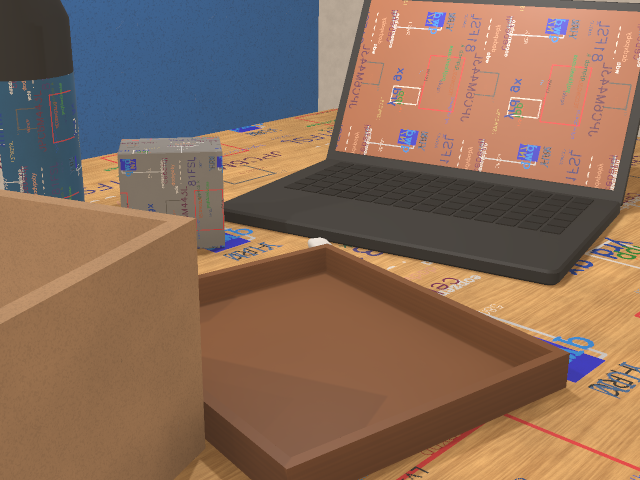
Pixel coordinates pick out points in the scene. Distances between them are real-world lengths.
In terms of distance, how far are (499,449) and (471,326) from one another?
116mm

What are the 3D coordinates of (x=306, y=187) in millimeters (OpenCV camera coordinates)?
(-13, -50, 837)

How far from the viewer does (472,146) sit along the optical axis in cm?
87.6

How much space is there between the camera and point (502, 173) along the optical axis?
2.812 ft

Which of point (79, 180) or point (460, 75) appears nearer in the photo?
point (79, 180)

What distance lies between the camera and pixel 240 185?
890mm

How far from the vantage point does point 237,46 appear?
1327 mm

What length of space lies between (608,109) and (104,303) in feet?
2.002

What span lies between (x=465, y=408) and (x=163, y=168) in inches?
13.28

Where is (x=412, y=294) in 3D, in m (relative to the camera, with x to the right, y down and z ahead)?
(0.061, 0.036, 0.584)

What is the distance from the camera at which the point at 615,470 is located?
42.4 cm

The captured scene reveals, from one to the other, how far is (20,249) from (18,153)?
6.61 inches

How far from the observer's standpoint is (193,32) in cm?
126.0

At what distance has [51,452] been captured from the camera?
32.7 cm

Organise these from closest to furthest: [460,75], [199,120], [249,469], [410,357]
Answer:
[249,469] → [410,357] → [460,75] → [199,120]

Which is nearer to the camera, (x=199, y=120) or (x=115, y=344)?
(x=115, y=344)

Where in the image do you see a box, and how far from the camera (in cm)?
(176, 181), 69.2 cm

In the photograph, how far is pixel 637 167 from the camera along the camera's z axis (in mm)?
968
